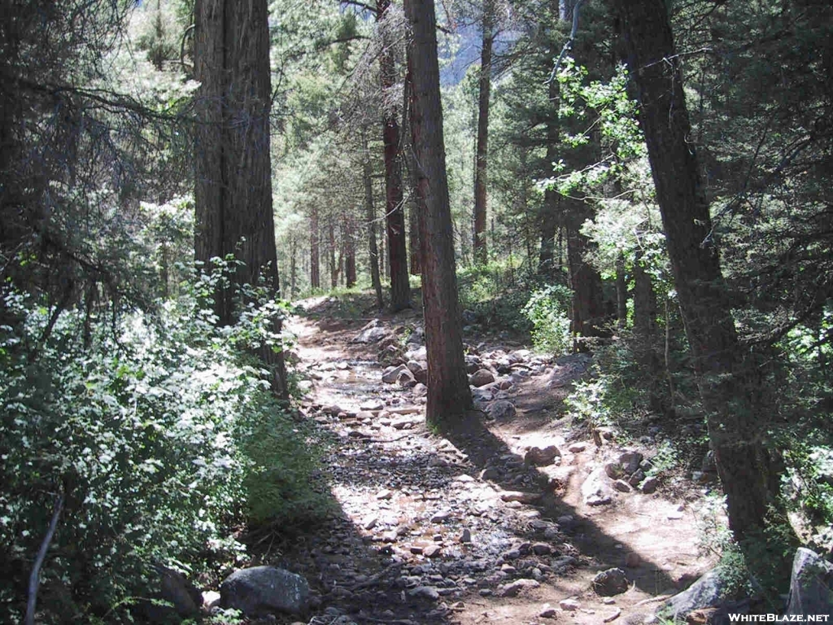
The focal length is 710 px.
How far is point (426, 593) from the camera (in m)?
5.13
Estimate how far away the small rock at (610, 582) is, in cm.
502.7
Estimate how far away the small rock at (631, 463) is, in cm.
693.8
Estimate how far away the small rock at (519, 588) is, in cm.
521.1
